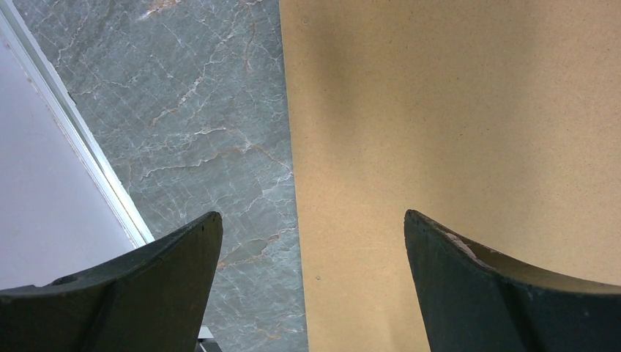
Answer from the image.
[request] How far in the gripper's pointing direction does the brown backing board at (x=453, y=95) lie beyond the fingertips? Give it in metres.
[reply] Approx. 0.072 metres.
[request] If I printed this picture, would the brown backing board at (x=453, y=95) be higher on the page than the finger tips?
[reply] Yes.
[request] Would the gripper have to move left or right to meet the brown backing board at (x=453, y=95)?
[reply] Right.
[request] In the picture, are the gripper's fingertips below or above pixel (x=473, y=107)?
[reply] Below.
